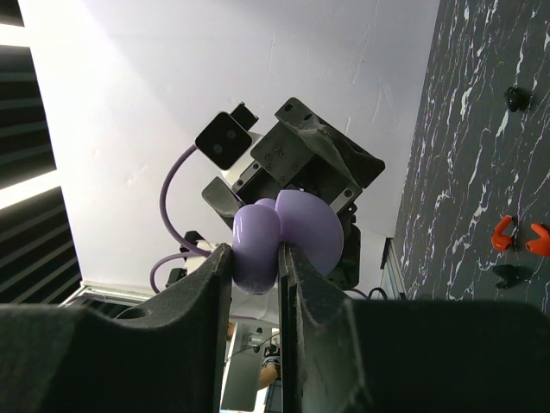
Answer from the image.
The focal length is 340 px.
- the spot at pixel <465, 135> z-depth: 43.9cm
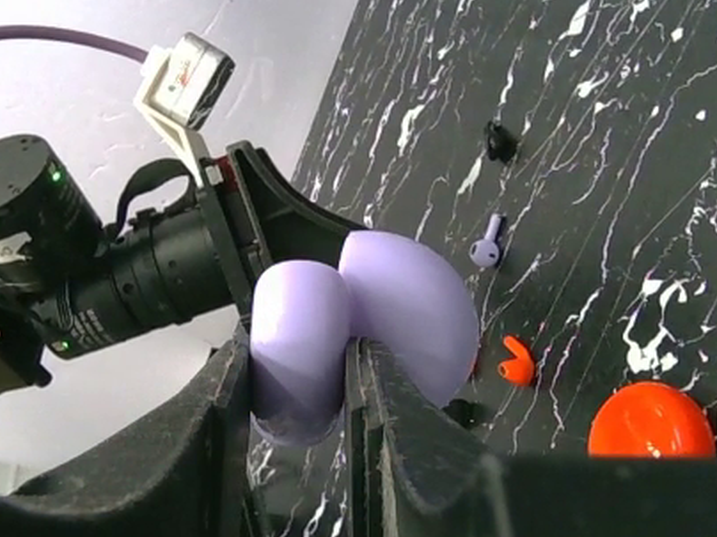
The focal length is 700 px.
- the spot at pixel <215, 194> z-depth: 33.7cm
